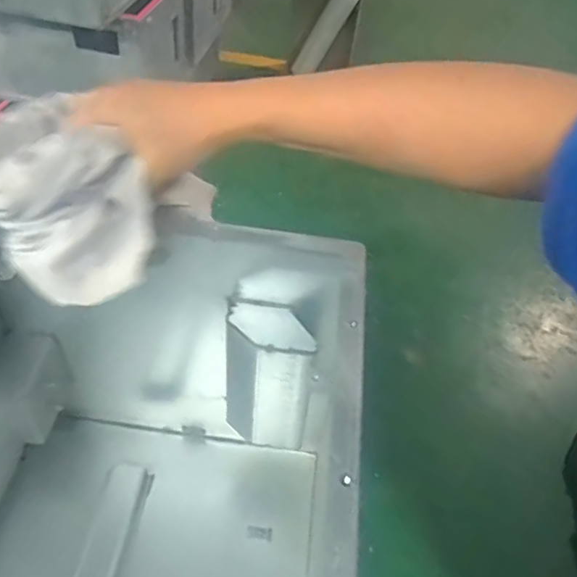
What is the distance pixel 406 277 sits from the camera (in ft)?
5.255

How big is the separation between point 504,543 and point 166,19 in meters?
1.572

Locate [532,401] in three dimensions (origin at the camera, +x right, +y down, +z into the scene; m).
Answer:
(0.676, 0.307, 1.625)

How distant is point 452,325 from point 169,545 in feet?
4.057

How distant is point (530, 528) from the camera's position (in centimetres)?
137.7

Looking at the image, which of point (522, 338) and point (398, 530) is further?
point (522, 338)

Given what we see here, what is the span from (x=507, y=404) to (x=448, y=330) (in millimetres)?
261

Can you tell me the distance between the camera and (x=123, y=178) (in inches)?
13.22

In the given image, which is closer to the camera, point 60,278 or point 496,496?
point 60,278

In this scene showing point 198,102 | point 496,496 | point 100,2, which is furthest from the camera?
point 496,496

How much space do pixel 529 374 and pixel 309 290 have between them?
1.343 metres

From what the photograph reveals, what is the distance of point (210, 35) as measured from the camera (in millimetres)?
1832

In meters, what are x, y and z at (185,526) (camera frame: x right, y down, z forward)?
(-0.097, 0.223, 0.567)

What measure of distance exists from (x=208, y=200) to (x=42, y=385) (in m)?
0.220

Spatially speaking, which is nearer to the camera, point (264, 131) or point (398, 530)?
point (264, 131)

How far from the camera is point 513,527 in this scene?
1373 mm

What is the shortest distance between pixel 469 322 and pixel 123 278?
4.633 feet

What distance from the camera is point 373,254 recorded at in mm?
1591

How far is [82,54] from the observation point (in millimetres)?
1426

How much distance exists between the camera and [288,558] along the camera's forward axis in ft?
1.798

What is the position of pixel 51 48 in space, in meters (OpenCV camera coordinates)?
(-0.615, -0.624, 1.420)

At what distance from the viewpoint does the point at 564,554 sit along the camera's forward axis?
1.375 m

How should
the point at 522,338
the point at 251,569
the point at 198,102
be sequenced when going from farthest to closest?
the point at 522,338, the point at 251,569, the point at 198,102
